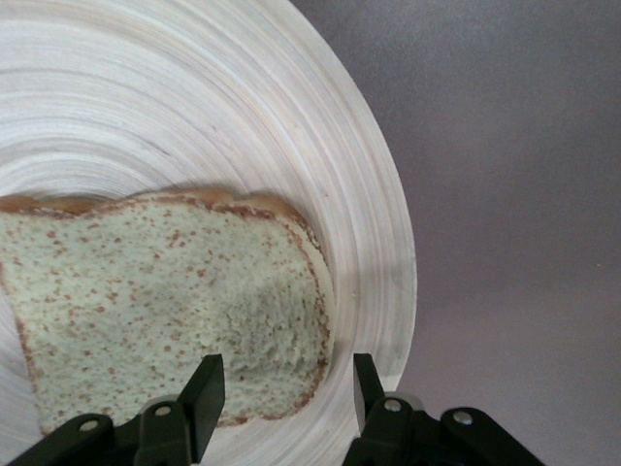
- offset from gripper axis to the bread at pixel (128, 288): 69 mm to the left, 36 mm up
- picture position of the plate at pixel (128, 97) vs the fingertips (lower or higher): higher
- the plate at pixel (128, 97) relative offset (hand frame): 62 mm to the left, 115 mm up, 3 mm back
